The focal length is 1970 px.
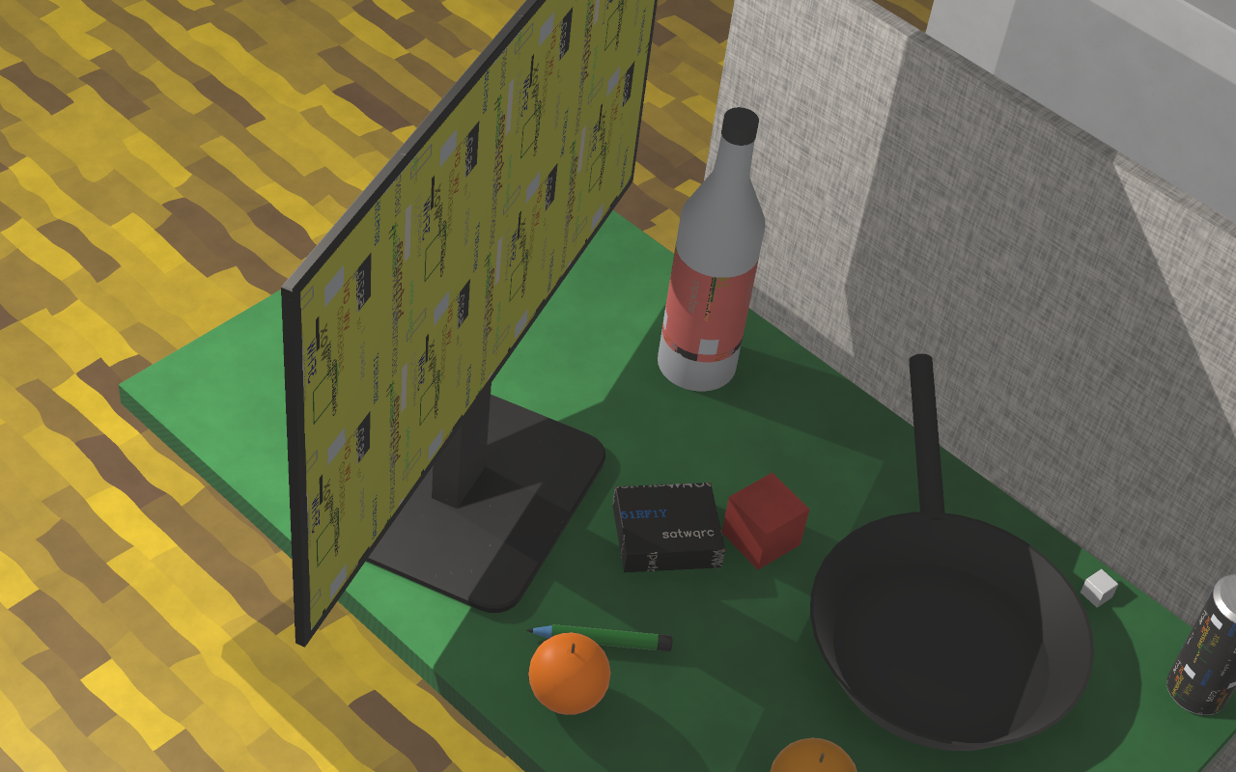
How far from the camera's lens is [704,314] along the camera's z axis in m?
1.785

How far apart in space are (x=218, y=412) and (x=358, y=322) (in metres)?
0.526

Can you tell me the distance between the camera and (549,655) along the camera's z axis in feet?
5.151

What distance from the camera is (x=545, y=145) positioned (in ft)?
5.035

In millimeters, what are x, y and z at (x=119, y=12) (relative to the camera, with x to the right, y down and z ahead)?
(-910, -683, 3588)

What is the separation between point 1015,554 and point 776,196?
0.767 m

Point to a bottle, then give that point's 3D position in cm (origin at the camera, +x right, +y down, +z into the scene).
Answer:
(715,265), at (8.6, -10.6, 174.0)

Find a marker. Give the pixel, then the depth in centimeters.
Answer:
(611, 637), 164.2 centimeters

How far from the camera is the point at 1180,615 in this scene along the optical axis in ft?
7.331

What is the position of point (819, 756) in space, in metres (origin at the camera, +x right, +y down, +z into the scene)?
(0.156, 0.286, 1.520)

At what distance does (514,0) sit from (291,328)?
8.596 ft

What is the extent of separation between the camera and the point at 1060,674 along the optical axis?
1.656 m

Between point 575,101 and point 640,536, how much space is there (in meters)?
0.384

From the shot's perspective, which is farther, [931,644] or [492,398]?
[492,398]

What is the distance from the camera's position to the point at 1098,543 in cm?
227.2

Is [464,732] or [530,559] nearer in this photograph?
[530,559]

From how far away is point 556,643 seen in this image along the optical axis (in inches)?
62.12

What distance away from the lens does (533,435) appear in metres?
1.789
